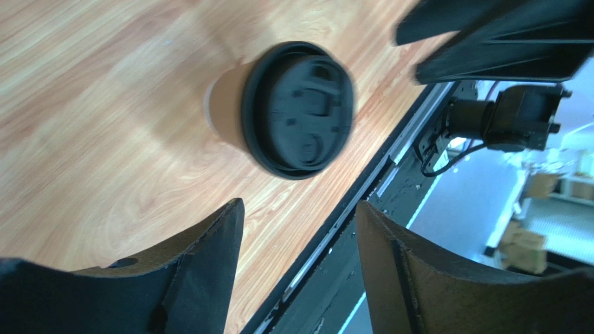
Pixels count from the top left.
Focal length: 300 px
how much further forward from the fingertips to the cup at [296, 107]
60 millimeters

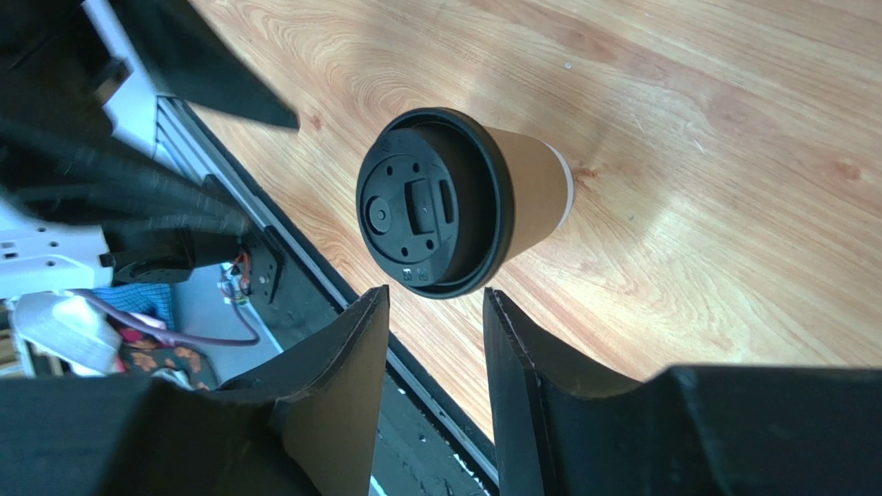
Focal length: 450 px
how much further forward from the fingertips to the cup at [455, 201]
43 millimeters

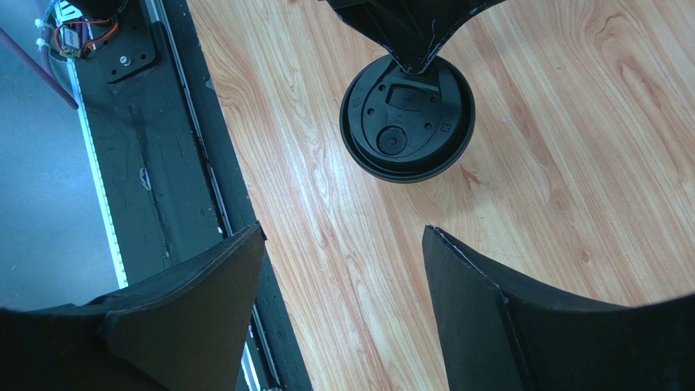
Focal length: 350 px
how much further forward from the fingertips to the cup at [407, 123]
92 millimeters

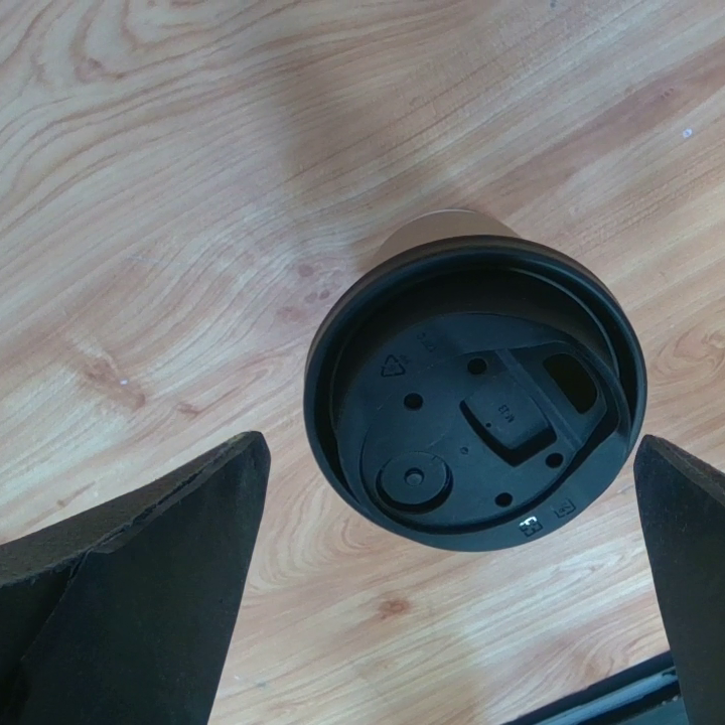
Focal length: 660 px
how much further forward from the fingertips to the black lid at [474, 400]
14 millimeters

